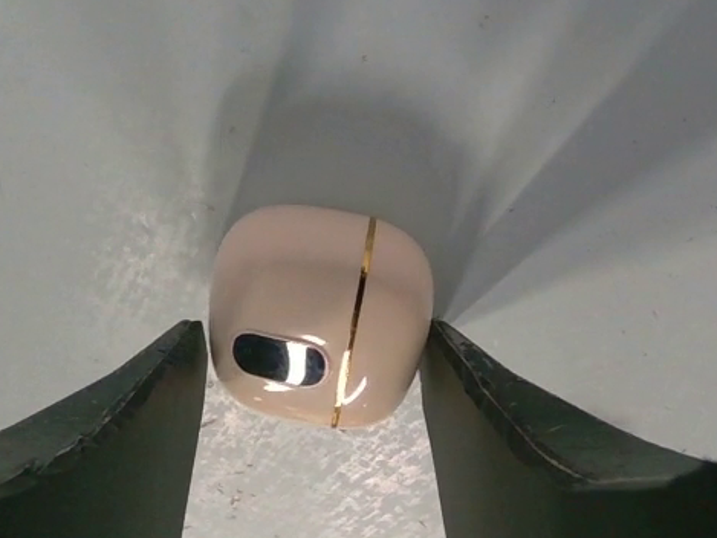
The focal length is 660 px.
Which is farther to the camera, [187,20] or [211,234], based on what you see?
[211,234]

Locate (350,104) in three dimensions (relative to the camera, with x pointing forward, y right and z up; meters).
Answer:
(0.120, -0.002, 0.030)

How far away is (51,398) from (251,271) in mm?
97

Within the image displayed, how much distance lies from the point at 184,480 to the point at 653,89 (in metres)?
0.11

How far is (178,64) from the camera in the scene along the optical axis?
11.7 cm

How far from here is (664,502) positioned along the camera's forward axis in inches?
1.93

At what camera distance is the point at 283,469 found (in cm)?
19.7

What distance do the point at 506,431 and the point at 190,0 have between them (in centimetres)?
8.5

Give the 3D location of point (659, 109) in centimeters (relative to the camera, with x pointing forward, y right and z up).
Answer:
(11.7, 5.2, 2.8)

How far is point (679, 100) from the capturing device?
0.379 ft

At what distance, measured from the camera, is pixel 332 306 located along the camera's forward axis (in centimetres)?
12.3

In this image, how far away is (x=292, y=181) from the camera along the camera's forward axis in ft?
0.43

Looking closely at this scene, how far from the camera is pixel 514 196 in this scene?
0.426 ft

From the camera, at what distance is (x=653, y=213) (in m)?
0.13

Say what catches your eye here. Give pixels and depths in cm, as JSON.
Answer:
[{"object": "cream charging case", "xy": [317, 309], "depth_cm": 12.3}]

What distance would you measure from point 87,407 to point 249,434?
10.0cm

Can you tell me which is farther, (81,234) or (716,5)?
(81,234)

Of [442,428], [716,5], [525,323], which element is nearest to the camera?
[716,5]
